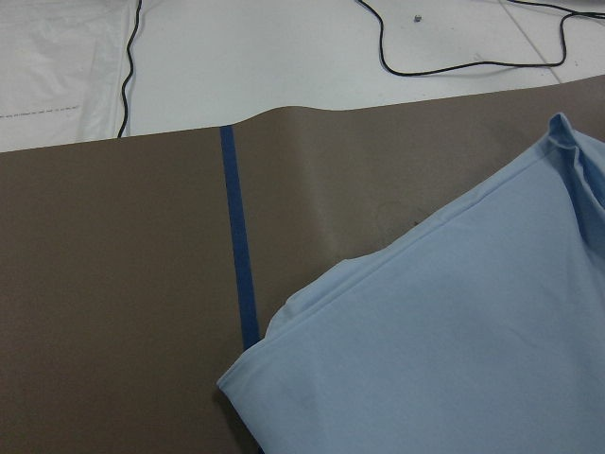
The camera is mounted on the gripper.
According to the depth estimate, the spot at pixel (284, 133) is 345 millimeters from the camera.
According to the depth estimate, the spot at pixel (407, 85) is 532 millimeters from the camera.
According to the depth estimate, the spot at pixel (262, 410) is 229 millimeters from the camera.
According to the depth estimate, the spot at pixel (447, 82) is 537 millimeters from the camera.
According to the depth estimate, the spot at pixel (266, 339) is 245 millimeters from the camera.
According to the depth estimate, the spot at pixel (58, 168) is 326 millimeters from the camera.
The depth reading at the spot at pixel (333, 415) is 227 millimeters.
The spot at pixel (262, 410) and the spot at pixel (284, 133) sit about 205 millimeters from each other.
